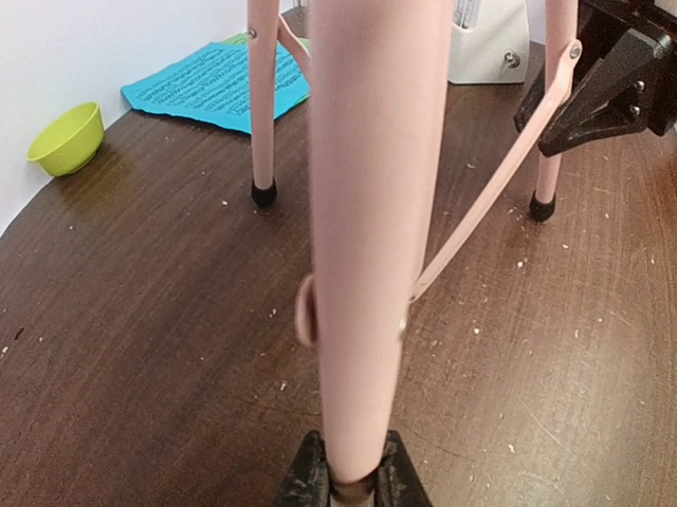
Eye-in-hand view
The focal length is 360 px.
What's the distance between the spot at pixel (x=219, y=51) and the spot at pixel (x=589, y=260)? [centimetres] The distance separating the spot at pixel (x=219, y=51) and the spot at pixel (x=589, y=260) is roughly 58 cm.
Distance from the spot at pixel (x=107, y=315) to the spot at pixel (x=415, y=382)? [centimetres] The direct distance between the spot at pixel (x=415, y=382) and the spot at pixel (x=107, y=315) works out to 22 cm.
Distance of the spot at pixel (x=589, y=260) from the lens? [centimetres] The z-distance from the camera to the spot at pixel (x=589, y=260) is 22 cm.
How far away from the viewer does the spot at pixel (x=107, y=315) sit? [centimetres] The depth of the spot at pixel (x=107, y=315) is 22 cm.
Range to the spot at pixel (x=415, y=382)? [centimetres] In camera coordinates, the spot at pixel (x=415, y=382) has a depth of 19 cm.
The spot at pixel (x=70, y=251): less than 20 cm from camera? no
